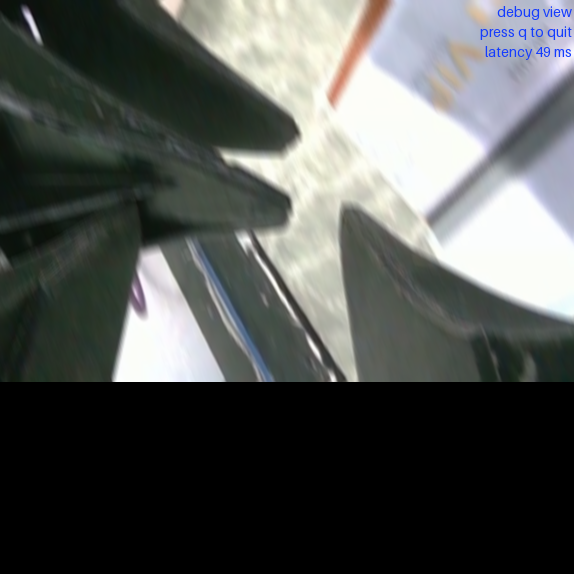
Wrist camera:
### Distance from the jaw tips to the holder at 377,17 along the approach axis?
0.09 metres

